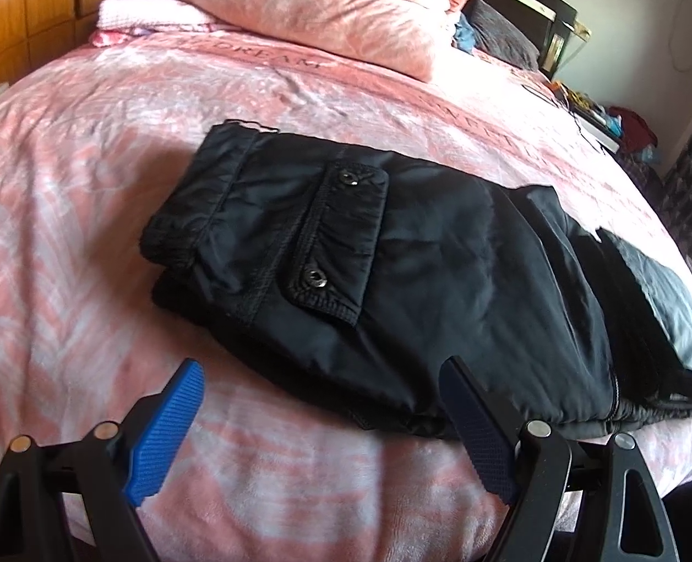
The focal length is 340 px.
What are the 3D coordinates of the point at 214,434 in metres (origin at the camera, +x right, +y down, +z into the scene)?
(-0.062, 0.075, 0.143)

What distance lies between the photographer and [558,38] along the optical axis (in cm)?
132.3

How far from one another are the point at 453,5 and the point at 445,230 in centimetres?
92.9

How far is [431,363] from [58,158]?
35.2 centimetres

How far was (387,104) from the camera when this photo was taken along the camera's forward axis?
0.44 m

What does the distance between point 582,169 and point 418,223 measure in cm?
65.6

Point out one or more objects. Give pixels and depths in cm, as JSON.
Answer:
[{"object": "pink bedspread", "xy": [47, 224], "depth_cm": 17.5}, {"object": "white towel", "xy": [146, 12], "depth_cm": 44.8}]

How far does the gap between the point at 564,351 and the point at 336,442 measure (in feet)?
0.51

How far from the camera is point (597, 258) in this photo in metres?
0.28

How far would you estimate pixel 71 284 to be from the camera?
0.16m

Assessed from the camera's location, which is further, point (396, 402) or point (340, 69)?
point (340, 69)

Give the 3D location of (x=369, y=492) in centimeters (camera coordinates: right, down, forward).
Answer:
(1.4, 10.5, 14.4)

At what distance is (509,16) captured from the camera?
1277mm

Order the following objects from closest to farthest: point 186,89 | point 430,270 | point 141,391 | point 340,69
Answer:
point 141,391
point 430,270
point 186,89
point 340,69

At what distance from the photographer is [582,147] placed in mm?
745

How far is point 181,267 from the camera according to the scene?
14.8 centimetres

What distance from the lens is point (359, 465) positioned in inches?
6.01

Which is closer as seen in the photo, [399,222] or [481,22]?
[399,222]
